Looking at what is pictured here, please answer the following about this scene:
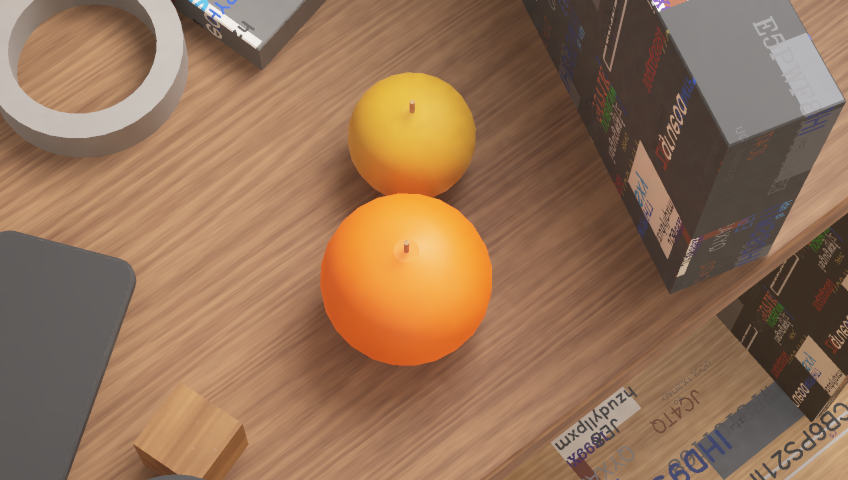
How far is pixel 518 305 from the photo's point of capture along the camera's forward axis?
91.2 centimetres

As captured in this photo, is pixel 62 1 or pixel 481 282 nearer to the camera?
pixel 481 282

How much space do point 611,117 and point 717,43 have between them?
5.28 inches

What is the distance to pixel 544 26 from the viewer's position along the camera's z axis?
95.1 cm

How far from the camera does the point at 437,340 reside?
84.8 cm

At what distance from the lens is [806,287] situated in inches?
59.99

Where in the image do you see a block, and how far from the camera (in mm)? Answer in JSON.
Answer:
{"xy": [191, 437], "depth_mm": 847}

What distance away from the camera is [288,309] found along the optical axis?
2.984 ft

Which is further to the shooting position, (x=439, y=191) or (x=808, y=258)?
(x=808, y=258)

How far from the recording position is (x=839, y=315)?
1.502m

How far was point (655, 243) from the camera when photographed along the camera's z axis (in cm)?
90.4

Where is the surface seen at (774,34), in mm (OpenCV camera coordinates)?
(148, -86, 769)

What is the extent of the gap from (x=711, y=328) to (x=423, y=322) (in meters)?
0.935

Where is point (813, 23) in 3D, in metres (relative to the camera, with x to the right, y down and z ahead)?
(0.207, -0.115, 0.972)

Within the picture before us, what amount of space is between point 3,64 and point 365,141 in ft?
0.639

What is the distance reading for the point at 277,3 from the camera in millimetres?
946

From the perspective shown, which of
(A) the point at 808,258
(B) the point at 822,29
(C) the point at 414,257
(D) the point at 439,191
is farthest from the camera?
(A) the point at 808,258
